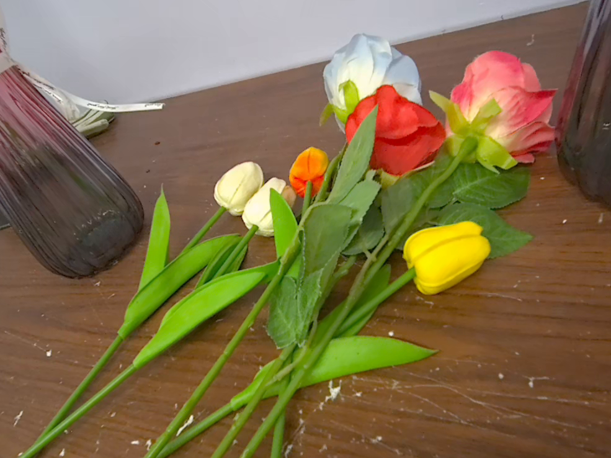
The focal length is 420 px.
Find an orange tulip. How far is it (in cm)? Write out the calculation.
Pixel: (309, 166)
Opposite edges: (300, 197), (315, 147)
Span in the image = sqrt((315 - 300)^2 + (197 - 147)^2) = 52 px
Actual span ≈ 4.2 cm
Distance from the camera = focal length * actual span / span in the image = 420 * 4.2 / 52 = 33.9 cm
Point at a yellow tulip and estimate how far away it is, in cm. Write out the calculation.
Pixel: (446, 252)
Opposite edges: (413, 268), (484, 238)
Span in the image = sqrt((484 - 413)^2 + (268 - 238)^2) = 77 px
Actual span ≈ 4.1 cm
Distance from the camera = focal length * actual span / span in the image = 420 * 4.1 / 77 = 22.4 cm
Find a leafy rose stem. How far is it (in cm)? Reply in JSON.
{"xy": [376, 262], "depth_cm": 24.9}
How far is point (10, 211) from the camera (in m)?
0.344
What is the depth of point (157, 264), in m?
0.336
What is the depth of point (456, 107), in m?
0.283
